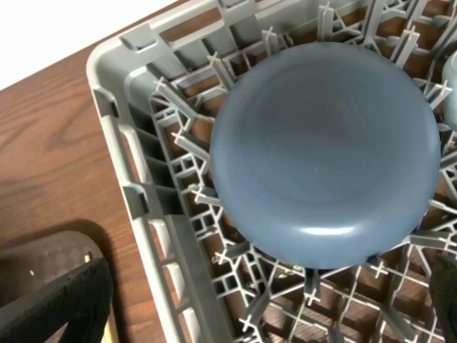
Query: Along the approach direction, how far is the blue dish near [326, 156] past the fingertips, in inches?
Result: About 5.4 inches.
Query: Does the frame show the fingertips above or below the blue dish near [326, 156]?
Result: The fingertips appear below the blue dish near [326, 156] in the frame.
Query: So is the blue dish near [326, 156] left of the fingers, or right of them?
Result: Right, as far as I can tell.
